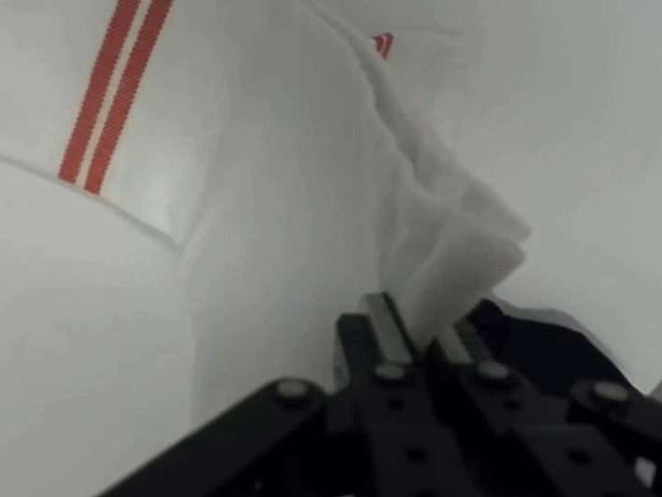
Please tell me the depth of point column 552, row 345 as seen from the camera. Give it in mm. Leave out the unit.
485

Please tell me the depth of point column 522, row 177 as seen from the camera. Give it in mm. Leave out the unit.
444

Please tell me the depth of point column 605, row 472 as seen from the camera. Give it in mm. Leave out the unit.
98

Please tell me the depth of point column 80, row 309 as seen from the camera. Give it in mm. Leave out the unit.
421

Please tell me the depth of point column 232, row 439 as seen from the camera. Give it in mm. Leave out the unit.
105

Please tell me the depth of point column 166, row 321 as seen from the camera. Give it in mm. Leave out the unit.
441

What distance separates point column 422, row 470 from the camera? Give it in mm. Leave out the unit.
96

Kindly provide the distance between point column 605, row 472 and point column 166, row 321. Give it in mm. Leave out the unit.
373

